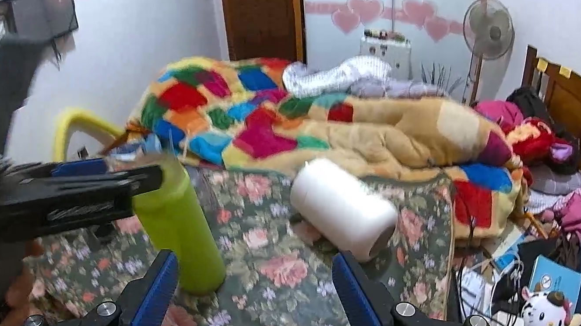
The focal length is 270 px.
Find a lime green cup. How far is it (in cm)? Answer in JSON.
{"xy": [169, 213], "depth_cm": 22.4}
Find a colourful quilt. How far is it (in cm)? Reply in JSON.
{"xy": [225, 114], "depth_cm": 90.3}
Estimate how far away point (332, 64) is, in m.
1.928
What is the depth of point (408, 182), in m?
0.521
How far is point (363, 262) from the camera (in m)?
0.312
